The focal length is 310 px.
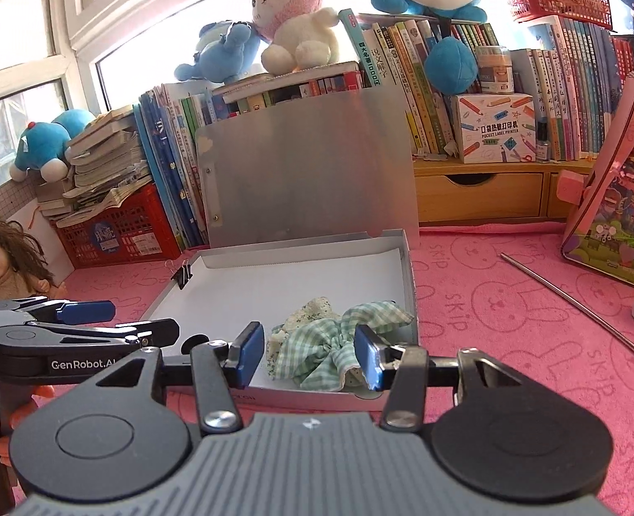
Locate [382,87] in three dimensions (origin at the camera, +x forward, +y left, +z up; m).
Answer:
(0.344, -0.083, 0.215)

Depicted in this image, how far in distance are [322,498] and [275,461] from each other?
11 millimetres

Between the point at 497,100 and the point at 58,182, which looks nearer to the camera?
the point at 497,100

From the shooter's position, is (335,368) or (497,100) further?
(497,100)

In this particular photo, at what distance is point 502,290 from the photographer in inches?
11.32

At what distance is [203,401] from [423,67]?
0.466 meters

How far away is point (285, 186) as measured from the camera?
0.428 m

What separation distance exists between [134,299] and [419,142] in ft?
1.634

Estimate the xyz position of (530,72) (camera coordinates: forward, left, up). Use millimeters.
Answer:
(291, -293, 252)

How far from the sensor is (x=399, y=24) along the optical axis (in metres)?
0.339

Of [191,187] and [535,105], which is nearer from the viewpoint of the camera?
[535,105]

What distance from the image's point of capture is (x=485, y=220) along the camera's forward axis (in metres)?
0.395

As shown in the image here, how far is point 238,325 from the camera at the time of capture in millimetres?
325

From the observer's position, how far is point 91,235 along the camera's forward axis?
1.779 ft

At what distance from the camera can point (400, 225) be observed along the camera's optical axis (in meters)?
0.390

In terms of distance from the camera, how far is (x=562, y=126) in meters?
0.311

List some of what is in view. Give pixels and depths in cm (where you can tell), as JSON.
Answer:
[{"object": "doll", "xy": [12, 261]}, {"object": "metal rod", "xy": [573, 303], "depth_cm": 23.7}]

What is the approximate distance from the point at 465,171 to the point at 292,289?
0.905 feet
